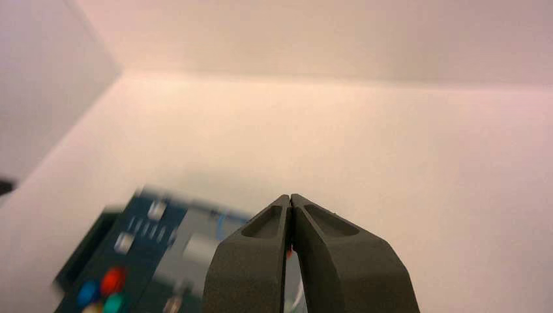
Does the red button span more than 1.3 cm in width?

yes

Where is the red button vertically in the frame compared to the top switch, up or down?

down

